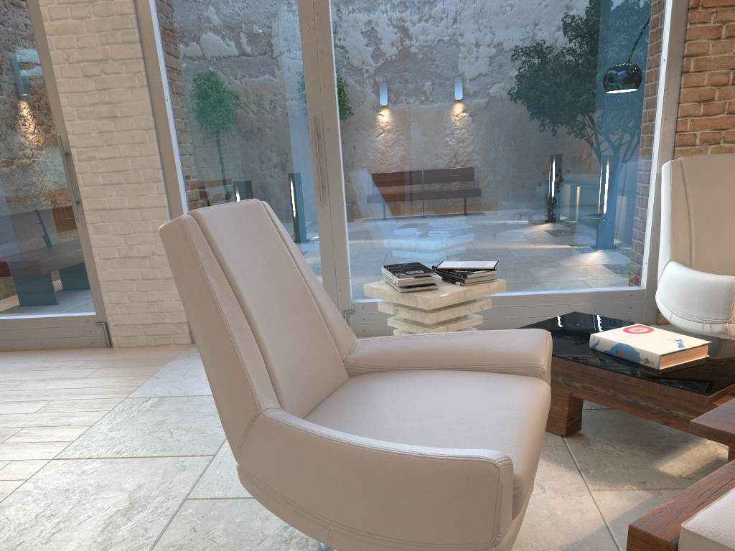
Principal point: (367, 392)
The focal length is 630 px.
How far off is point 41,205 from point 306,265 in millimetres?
2859

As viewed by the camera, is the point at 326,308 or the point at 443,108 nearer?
the point at 326,308

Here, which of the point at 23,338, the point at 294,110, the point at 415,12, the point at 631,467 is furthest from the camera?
the point at 23,338

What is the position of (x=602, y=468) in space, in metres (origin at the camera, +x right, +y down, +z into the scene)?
(0.84, 0.27, 2.24)

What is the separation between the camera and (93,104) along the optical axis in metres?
3.67

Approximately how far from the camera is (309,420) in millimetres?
1767

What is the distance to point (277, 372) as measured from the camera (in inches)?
67.1

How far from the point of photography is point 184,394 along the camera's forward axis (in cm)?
325

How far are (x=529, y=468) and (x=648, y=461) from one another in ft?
3.26

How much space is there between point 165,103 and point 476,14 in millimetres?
1843

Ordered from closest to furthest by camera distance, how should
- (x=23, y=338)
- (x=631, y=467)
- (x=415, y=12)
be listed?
(x=631, y=467) < (x=415, y=12) < (x=23, y=338)

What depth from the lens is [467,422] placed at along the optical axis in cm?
163

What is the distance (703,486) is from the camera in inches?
55.2

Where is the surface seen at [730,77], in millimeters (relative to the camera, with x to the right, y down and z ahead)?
(1955, -1694, 3372)

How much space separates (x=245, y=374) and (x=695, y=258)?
262 centimetres

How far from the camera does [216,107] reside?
12.2 ft

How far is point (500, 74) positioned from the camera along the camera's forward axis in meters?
3.54

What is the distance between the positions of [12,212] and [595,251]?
3707 millimetres

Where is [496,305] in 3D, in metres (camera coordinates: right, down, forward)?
(0.81, -0.54, 3.95)

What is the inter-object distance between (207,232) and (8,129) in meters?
3.11

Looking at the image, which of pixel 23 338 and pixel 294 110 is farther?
pixel 23 338

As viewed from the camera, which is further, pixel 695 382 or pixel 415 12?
pixel 415 12

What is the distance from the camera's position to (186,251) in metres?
1.58
